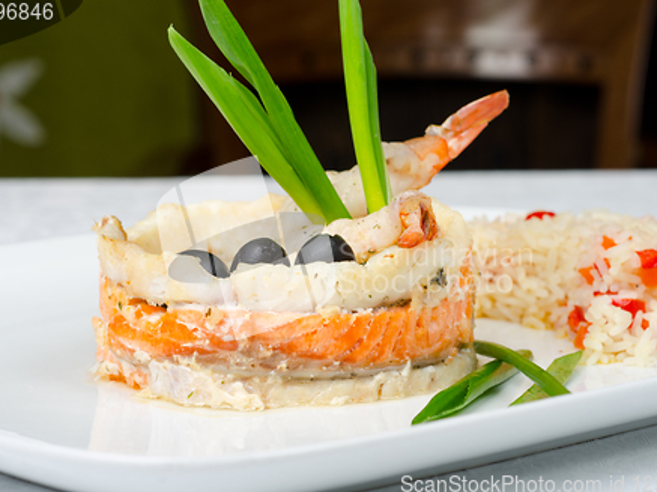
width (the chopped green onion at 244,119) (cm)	1
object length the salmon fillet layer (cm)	9
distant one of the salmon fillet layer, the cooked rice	cooked rice
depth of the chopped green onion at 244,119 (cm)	30
